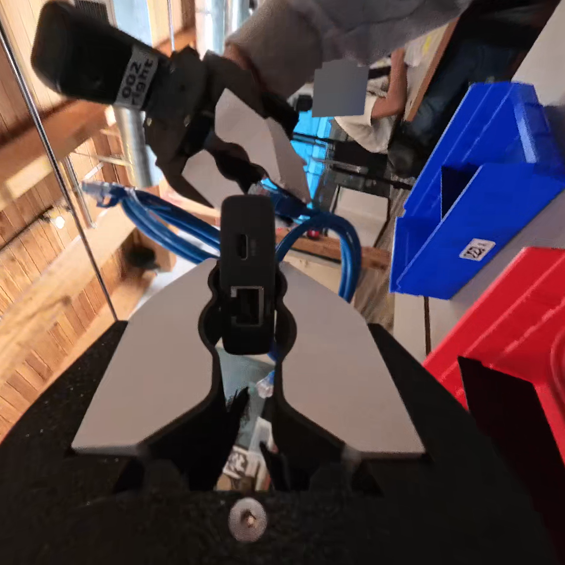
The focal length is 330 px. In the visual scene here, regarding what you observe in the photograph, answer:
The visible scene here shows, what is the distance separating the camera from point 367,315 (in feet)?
14.160

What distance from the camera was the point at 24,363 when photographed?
10.378 ft

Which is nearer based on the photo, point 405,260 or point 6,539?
point 6,539

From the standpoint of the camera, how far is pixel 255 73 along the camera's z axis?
11.15 inches

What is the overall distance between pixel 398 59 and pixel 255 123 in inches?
81.30

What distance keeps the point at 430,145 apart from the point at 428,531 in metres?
2.351

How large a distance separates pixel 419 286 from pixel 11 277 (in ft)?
11.301

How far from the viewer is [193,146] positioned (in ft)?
0.786

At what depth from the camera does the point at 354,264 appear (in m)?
0.191

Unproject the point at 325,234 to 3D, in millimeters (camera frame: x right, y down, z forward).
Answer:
(513, -609, 4355)

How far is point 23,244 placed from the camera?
2805 millimetres

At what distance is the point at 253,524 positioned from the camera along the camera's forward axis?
0.051 m

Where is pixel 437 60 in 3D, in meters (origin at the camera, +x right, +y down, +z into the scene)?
(0.668, -0.975, 1.574)

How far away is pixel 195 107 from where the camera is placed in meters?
0.222

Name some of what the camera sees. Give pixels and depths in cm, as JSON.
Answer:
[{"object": "blue bin", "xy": [483, 193], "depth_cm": 45.5}, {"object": "small dark adapter box", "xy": [248, 274], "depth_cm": 10.9}]

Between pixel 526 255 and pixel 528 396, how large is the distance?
6.13 inches
